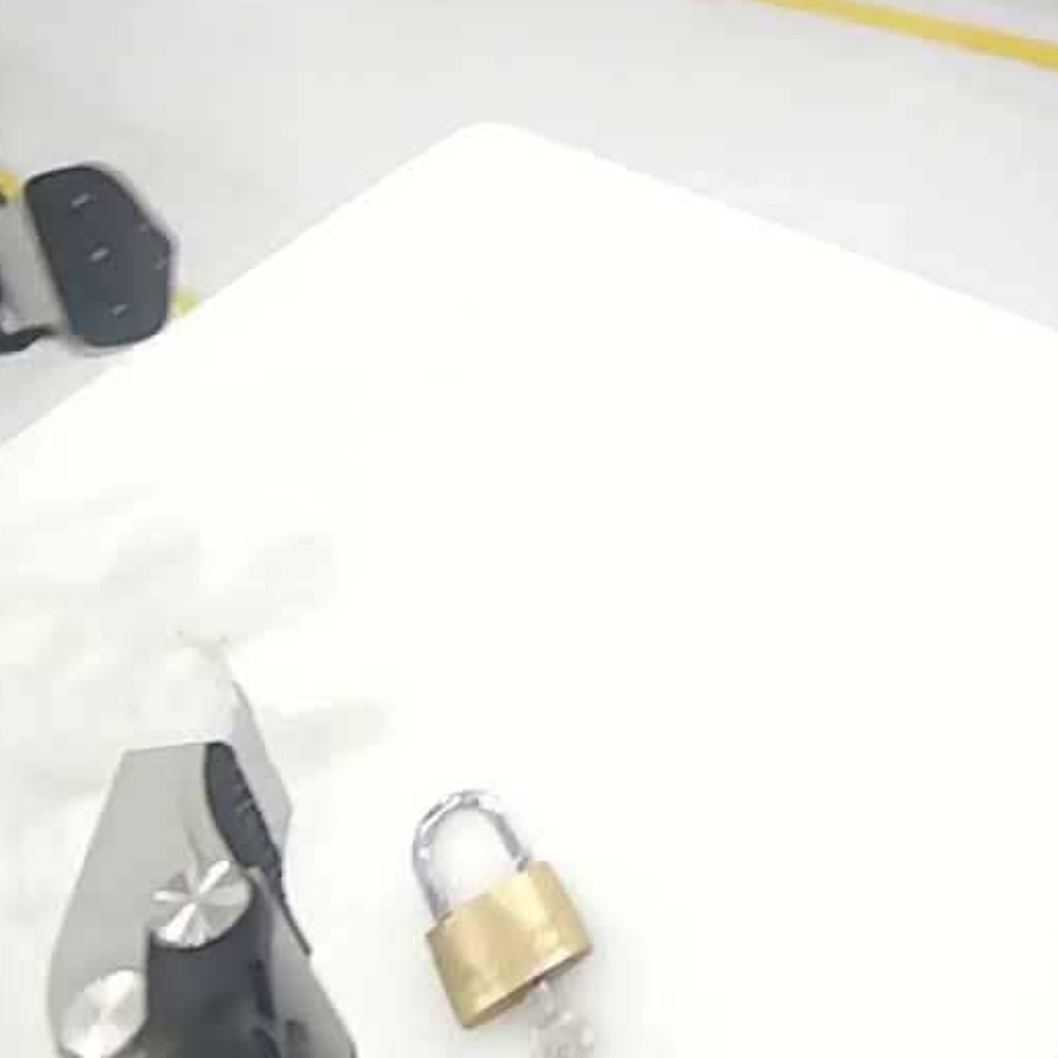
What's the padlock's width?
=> 4.1 cm.
